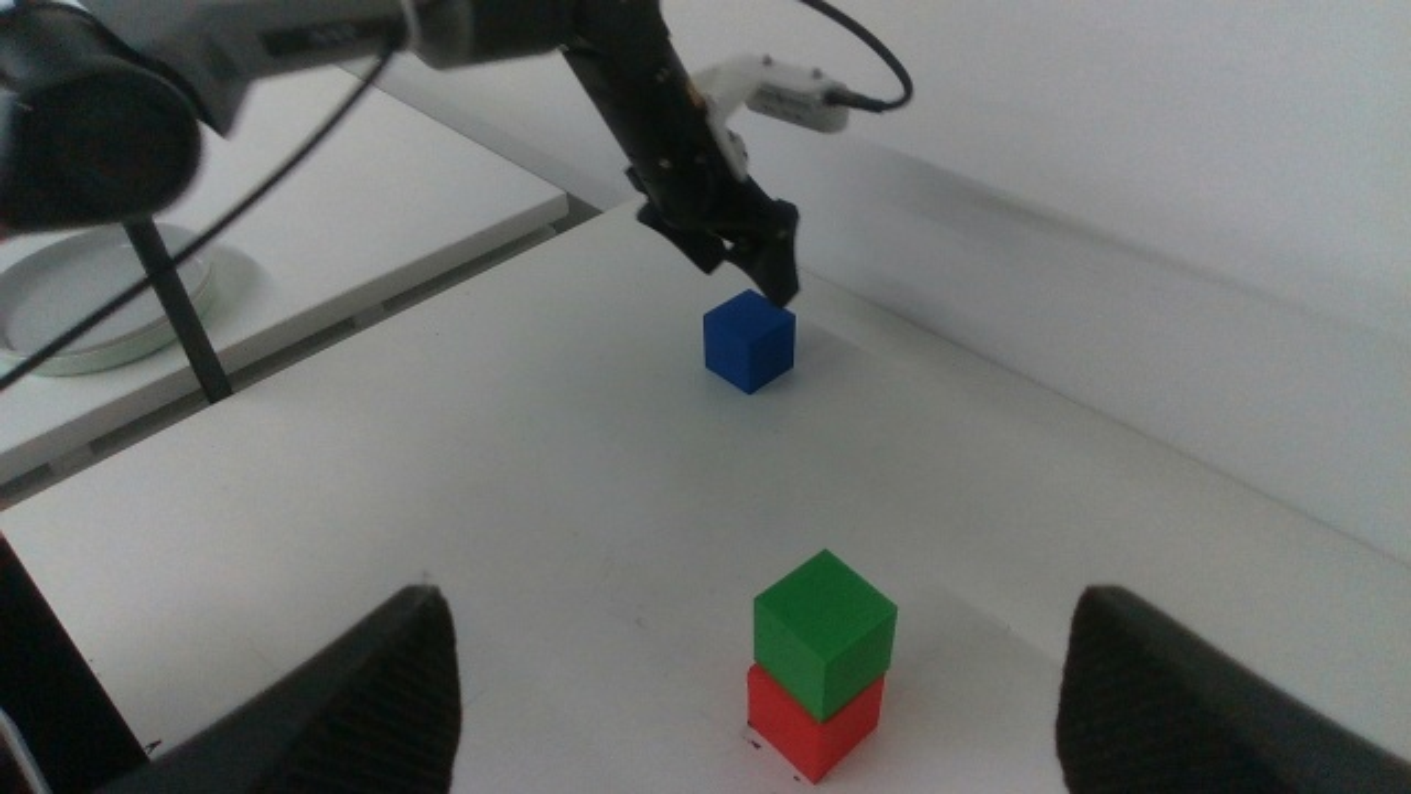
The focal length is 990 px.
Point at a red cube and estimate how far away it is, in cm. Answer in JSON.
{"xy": [812, 724], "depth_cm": 49.1}
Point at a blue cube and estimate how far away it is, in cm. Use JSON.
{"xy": [750, 342], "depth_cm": 73.0}
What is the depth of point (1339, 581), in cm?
62.8
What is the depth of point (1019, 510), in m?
0.68
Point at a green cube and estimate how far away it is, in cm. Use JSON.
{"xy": [823, 629], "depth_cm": 46.4}
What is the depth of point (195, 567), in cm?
65.0
